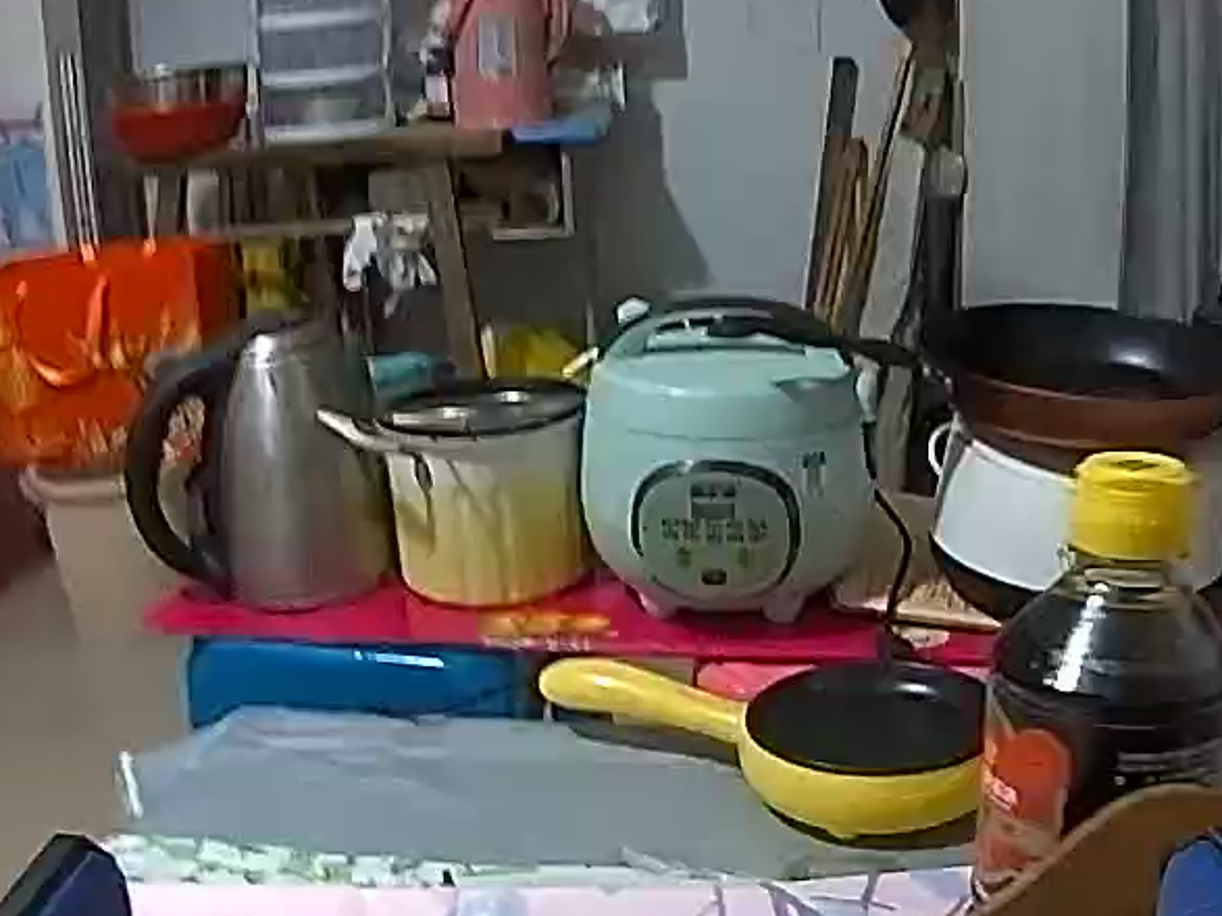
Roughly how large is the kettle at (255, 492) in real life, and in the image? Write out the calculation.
True span ~ 21.7 cm
Endpoints: (231, 340), (274, 609)
Span in pixels = sqrt((274 - 231)**2 + (609 - 340)**2) = 272 px
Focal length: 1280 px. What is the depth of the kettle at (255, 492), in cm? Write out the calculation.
Depth = focal length * true span / span in pixels = 1280 * 21.7 / 272 = 102.1 cm
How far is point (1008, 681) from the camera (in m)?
0.34
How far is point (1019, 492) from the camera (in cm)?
86.5
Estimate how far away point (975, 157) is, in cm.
215.1
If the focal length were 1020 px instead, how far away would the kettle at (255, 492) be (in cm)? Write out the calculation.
Depth = focal length * true span / span in pixels = 1020 * 21.7 / 272 = 81.4 cm
